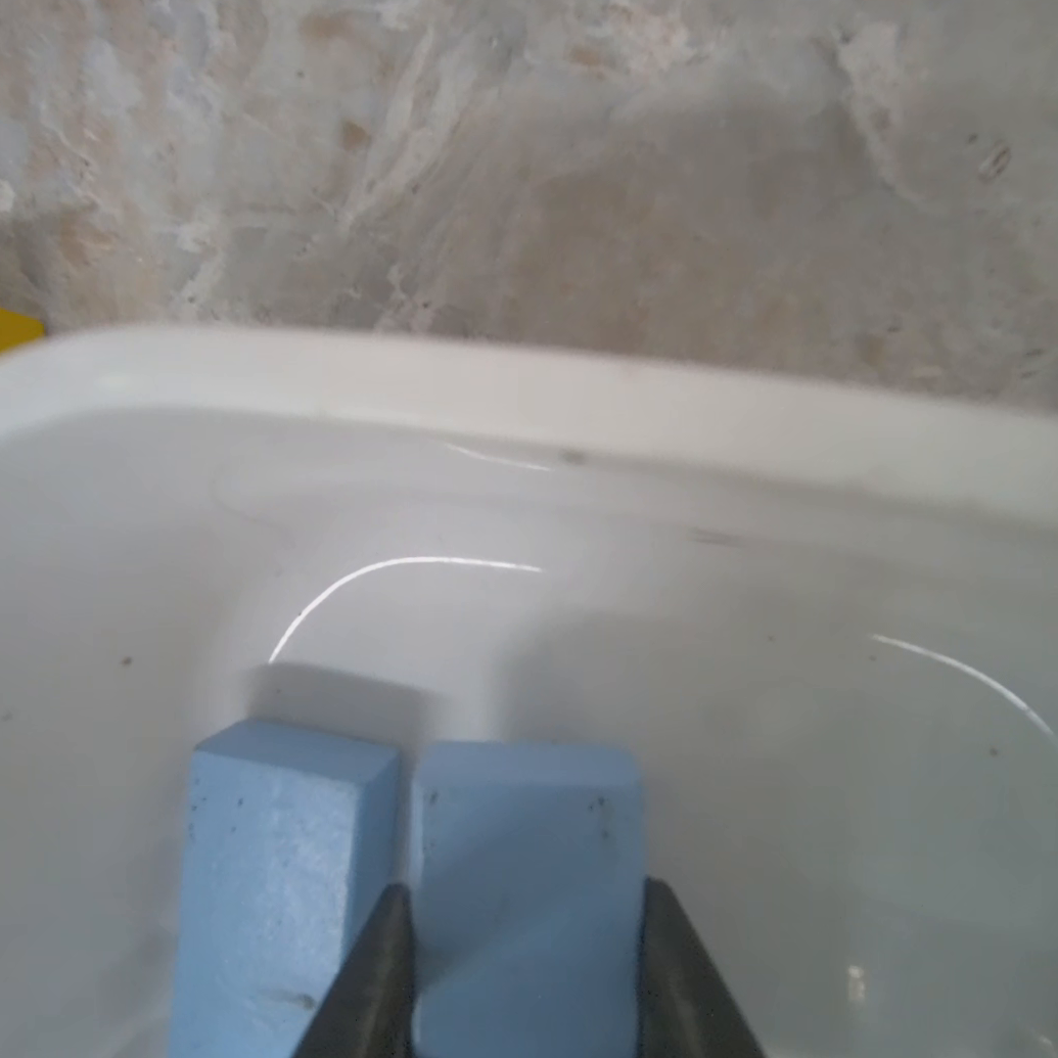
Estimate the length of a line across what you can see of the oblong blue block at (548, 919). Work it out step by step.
Physical size ≈ 2.7 cm
Edge pixels: (414, 919), (643, 919)
Apparent size = 643 - 414 = 229 px
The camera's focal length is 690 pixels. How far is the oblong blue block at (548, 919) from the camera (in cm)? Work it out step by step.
Distance from the camera = focal length · physical size / apparent size = 690 · 2.7 / 229 = 8.1 cm
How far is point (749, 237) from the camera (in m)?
0.102
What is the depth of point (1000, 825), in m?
0.095
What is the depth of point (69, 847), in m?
0.093
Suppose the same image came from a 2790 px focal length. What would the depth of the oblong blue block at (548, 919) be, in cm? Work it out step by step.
Distance from the camera = focal length · physical size / apparent size = 2790 · 2.7 / 229 = 32.9 cm
